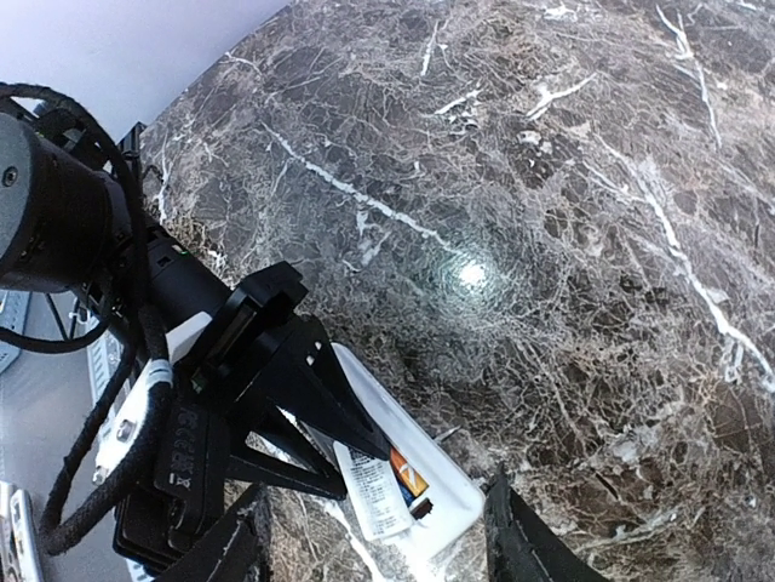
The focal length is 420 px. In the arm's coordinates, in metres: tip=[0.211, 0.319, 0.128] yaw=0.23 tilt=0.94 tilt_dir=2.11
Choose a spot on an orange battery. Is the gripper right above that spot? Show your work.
Orange battery: pixel (411, 477)
Going straight down, the gripper lands at: (461, 486)
Error right in the image ≈ -0.024 m
Error up in the image ≈ 0.006 m
Image right, in the arm's axes = (cos(yaw), sin(yaw)) = (cos(0.23), sin(0.23)) = (0.974, 0.228)
Image up, in the arm's axes = (-sin(yaw), cos(yaw)) = (-0.228, 0.974)
Move = error right · image right + error up · image up = -0.024 · (0.974, 0.228) + 0.006 · (-0.228, 0.974) = (-0.025, 0.000) m
Target = tip + move = (0.211, 0.319) + (-0.025, 0.000) = (0.186, 0.319) m
Length of the move = √((-0.025)² + 0.000²) = 0.025 m
Lined up (within 0.02 m)? 0.025 ≥ 0.02, so no
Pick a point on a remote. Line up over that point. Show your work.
Remote: pixel (445, 492)
Going straight down, the gripper lands at: (461, 486)
Error right in the image ≈ -0.008 m
Error up in the image ≈ -0.003 m
Image right, in the arm's axes = (cos(yaw), sin(yaw)) = (cos(0.23), sin(0.23)) = (0.974, 0.228)
Image up, in the arm's axes = (-sin(yaw), cos(yaw)) = (-0.228, 0.974)
Move = error right · image right + error up · image up = -0.008 · (0.974, 0.228) + (-0.003) · (-0.228, 0.974) = (-0.007, -0.005) m
Target = tip + move = (0.211, 0.319) + (-0.007, -0.005) = (0.204, 0.314) m
Length of the move = √((-0.007)² + (-0.005)²) = 0.009 m
Lined up to begin with (within 0.02 m)? 0.009 < 0.02, so yes
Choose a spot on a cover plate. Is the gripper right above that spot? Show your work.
Cover plate: pixel (373, 492)
Going straight down, the gripper lands at: (461, 486)
Error right in the image ≈ -0.041 m
Error up in the image ≈ -0.003 m
Image right, in the arm's axes = (cos(yaw), sin(yaw)) = (cos(0.23), sin(0.23)) = (0.974, 0.228)
Image up, in the arm's axes = (-sin(yaw), cos(yaw)) = (-0.228, 0.974)
Move = error right · image right + error up · image up = -0.041 · (0.974, 0.228) + (-0.003) · (-0.228, 0.974) = (-0.039, -0.012) m
Target = tip + move = (0.211, 0.319) + (-0.039, -0.012) = (0.172, 0.307) m
Length of the move = √((-0.039)² + (-0.012)²) = 0.041 m
Lined up (within 0.02 m)? 0.041 ≥ 0.02, so no
